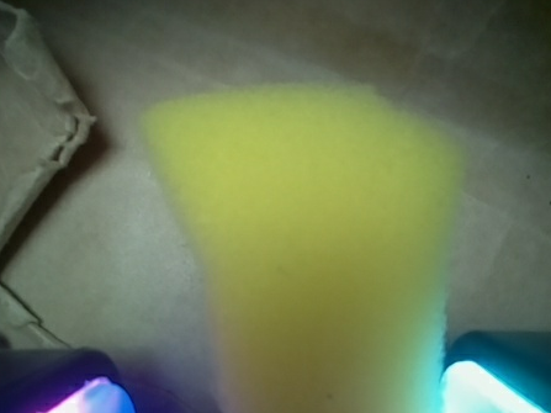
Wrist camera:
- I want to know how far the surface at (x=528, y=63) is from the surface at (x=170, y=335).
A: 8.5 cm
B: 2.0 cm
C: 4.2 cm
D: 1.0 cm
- A
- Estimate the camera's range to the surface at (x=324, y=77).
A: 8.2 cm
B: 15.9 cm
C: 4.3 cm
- A
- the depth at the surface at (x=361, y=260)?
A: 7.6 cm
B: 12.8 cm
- A
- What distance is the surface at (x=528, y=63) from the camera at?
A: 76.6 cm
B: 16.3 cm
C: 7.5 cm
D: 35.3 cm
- C
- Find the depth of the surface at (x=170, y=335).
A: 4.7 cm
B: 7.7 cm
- B
